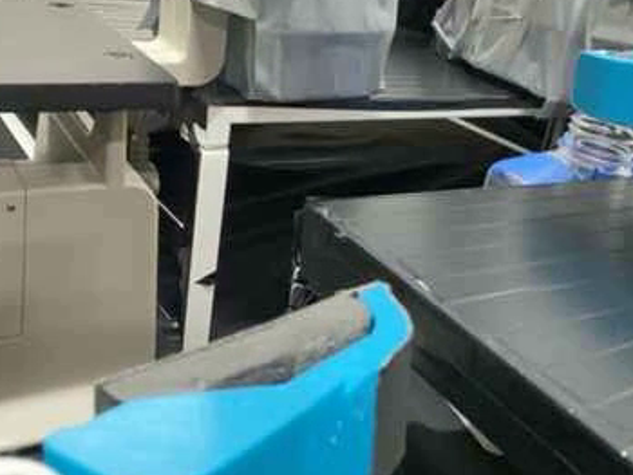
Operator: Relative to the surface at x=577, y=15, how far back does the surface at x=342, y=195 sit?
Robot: Roughly 27.2 cm
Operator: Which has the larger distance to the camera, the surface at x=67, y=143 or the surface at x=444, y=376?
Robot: The surface at x=67, y=143
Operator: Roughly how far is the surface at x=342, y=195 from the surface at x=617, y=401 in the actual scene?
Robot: Roughly 53.9 cm
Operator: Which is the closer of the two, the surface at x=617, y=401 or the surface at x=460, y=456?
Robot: The surface at x=617, y=401
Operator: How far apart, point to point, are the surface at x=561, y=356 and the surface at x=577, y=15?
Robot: Roughly 30.3 cm
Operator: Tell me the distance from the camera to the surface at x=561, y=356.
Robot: Roughly 21.5 cm
